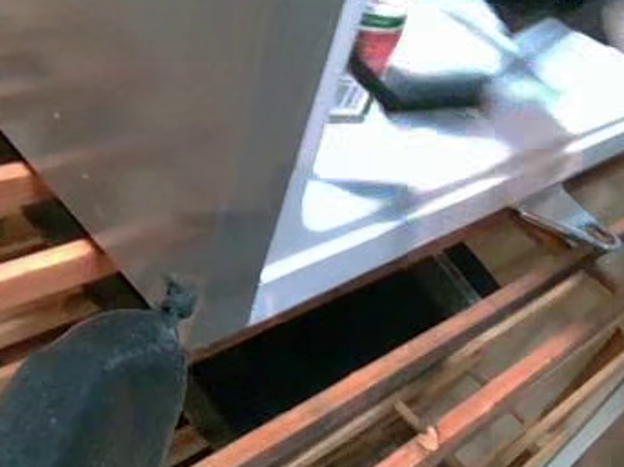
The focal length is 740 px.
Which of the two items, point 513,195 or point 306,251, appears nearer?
point 306,251

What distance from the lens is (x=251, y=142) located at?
0.558ft

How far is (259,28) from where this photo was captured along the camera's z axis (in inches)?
6.05

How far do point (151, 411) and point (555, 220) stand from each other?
0.984ft

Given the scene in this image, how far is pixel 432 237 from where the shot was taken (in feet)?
0.985

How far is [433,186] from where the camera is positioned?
0.294 metres

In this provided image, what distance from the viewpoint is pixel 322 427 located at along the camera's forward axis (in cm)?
24.9

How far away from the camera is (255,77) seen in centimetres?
16.0

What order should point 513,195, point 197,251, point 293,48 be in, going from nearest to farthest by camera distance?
point 293,48 < point 197,251 < point 513,195

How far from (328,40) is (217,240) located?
7.4cm

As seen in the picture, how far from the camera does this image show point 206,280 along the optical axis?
0.698ft

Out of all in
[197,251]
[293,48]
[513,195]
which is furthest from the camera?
[513,195]

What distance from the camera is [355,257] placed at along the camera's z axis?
0.869ft

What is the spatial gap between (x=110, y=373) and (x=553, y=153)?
0.310 meters

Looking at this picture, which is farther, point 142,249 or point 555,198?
point 555,198

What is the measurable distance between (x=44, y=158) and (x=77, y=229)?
0.028 meters

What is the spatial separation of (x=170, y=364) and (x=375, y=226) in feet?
0.603

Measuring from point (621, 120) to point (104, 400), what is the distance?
386 mm

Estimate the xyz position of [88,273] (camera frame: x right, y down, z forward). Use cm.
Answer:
(-7.2, 1.3, 24.4)

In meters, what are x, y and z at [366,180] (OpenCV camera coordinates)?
(0.021, -0.020, 0.284)

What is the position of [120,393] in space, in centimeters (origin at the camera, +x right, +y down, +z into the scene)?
(-1.9, 1.6, 7.5)

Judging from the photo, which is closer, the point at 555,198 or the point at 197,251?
the point at 197,251

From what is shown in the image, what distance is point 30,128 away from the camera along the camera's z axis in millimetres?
253
